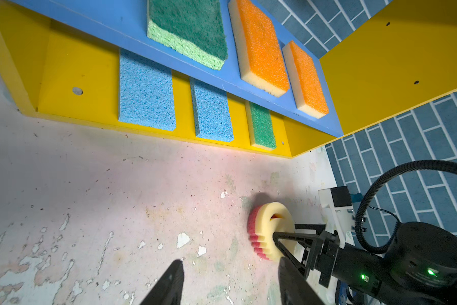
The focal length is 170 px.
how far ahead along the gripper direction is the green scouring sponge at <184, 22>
11.6 centimetres

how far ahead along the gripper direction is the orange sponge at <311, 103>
21.9 centimetres

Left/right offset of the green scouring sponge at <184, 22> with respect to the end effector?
3.5 centimetres left

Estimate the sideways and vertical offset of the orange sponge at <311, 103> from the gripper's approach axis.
13.2 centimetres right, then 5.0 centimetres up

